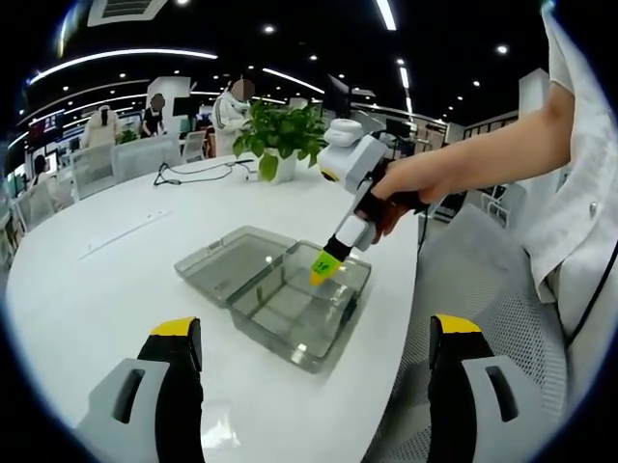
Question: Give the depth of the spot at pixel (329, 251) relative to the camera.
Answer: 22.0 centimeters

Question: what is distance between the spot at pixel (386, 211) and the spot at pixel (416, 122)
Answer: 593.8 centimeters

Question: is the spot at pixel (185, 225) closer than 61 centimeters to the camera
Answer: yes

